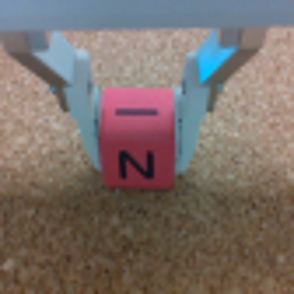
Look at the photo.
> Would a 0.05 m slot accommodate the pink block located at <138, 141> widthwise? (yes/no)
yes
> Please tell me how long the pink block located at <138, 141> is. [m] Tell me briefly.
In real life, the pink block located at <138, 141> is about 0.048 m long.
> How far away does the pink block located at <138, 141> sit from the point where this was shot (m)? Tell me briefly.
The z-distance from the camera to the pink block located at <138, 141> is 0.164 m.
